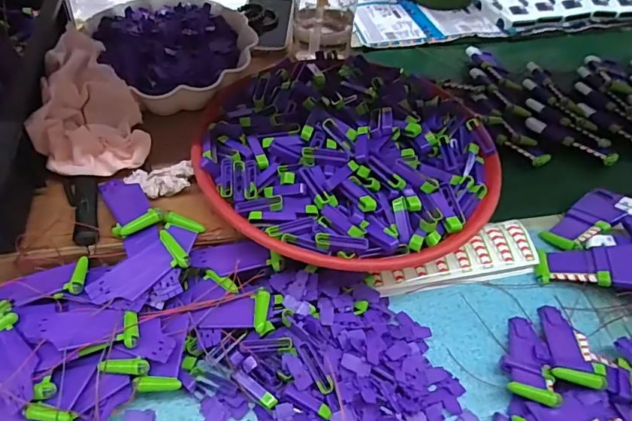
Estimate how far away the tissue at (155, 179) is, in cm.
48.2
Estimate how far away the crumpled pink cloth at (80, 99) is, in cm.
50.3
